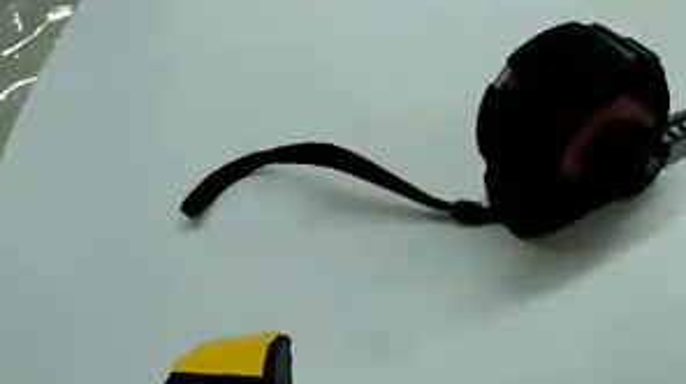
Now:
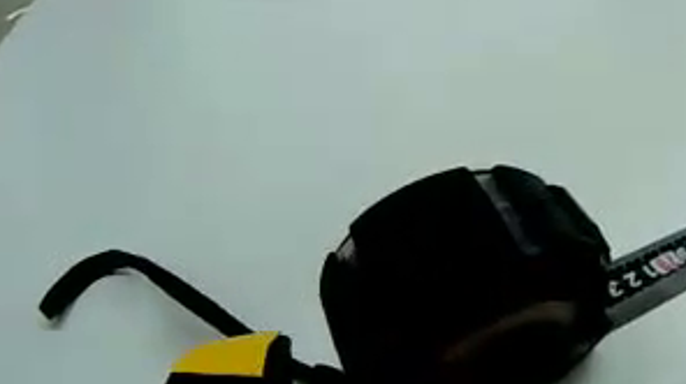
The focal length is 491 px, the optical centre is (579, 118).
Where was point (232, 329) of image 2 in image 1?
[385, 181]
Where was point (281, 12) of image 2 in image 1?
out of view
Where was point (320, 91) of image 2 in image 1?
[403, 32]
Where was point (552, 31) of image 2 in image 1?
out of view
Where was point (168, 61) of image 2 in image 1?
[251, 25]
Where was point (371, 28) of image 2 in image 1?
out of view
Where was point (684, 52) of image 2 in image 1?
out of view
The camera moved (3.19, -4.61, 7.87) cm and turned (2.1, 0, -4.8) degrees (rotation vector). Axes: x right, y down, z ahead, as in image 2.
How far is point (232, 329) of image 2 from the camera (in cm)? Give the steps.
Same point in image 1: (385, 181)
Lens distortion: too large to triangulate
Depth by eye ≈ 13.0 cm
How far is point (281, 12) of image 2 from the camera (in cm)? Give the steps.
Same point in image 1: out of view, so can't triangulate
Depth by eye ≈ 34.0 cm
